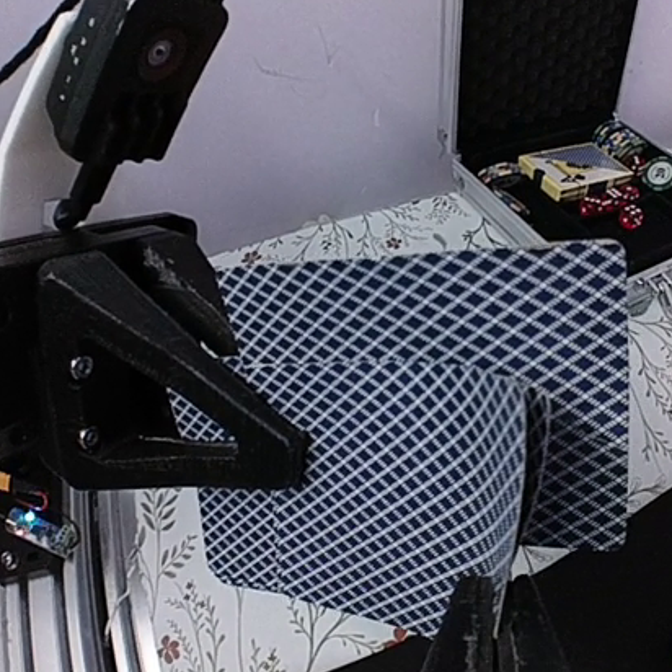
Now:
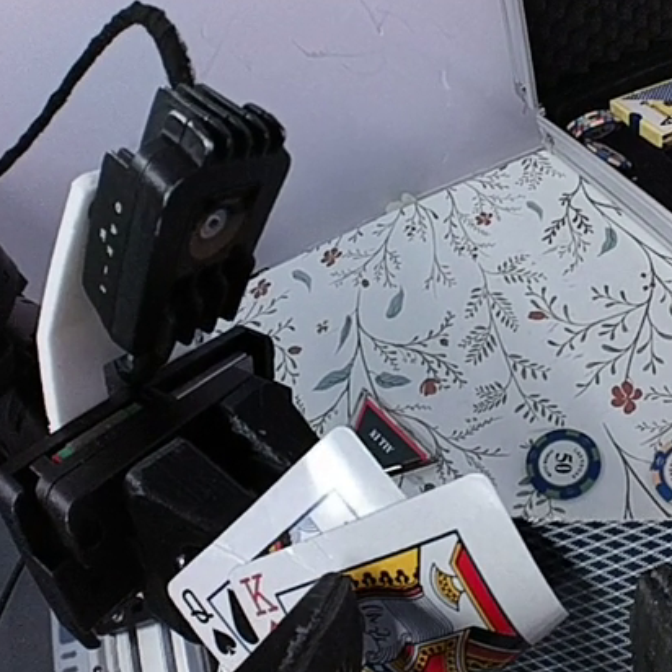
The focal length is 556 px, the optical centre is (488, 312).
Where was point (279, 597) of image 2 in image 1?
moved
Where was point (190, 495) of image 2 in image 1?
moved
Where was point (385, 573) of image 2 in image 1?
moved
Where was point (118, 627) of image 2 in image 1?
[10, 575]
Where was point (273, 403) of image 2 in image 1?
moved
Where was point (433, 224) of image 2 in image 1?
[347, 242]
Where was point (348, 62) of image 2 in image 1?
[296, 85]
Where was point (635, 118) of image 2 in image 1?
[539, 173]
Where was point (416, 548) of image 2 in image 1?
moved
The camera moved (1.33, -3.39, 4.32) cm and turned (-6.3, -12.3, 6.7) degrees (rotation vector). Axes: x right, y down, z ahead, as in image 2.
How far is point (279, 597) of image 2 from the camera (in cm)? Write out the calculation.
Match in image 1: it moved, so can't triangulate
Depth: about 8.8 cm
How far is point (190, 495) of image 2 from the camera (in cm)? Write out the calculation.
Match in image 1: it moved, so can't triangulate
Depth: about 10.6 cm
